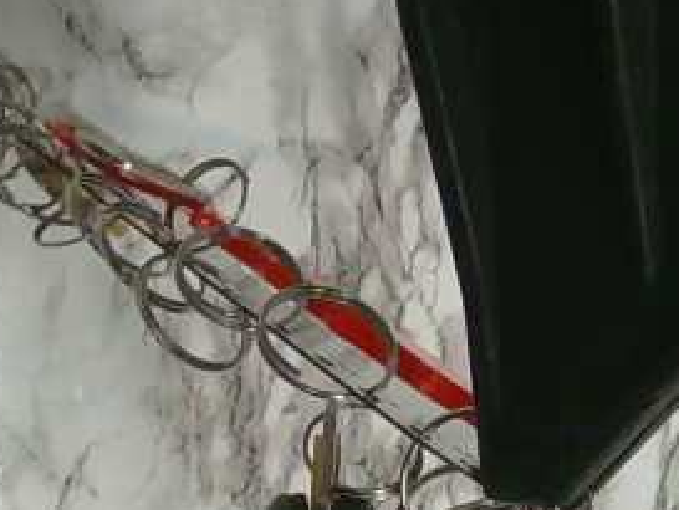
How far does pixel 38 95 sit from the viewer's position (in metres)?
0.317

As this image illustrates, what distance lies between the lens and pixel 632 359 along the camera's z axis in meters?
0.116

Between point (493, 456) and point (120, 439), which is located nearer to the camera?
point (493, 456)

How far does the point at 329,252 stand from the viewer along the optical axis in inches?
14.73

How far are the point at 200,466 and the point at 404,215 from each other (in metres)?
0.125

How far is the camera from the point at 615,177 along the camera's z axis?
0.377 ft

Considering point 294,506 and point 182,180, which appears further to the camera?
point 182,180

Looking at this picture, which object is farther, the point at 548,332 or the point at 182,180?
the point at 182,180

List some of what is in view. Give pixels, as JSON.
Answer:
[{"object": "keyring", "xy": [424, 379]}]

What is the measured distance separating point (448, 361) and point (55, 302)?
165 mm

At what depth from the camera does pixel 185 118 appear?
0.341 meters

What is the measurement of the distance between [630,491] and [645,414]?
1.268 ft

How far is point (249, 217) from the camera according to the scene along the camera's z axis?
1.171 feet

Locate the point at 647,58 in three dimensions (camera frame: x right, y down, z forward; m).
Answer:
(0.034, -0.022, 0.111)

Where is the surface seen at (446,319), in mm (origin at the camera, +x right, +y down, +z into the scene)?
(44, 27, 405)

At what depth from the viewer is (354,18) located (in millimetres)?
365

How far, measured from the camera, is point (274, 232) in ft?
1.189

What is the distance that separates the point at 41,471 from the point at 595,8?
0.916 feet
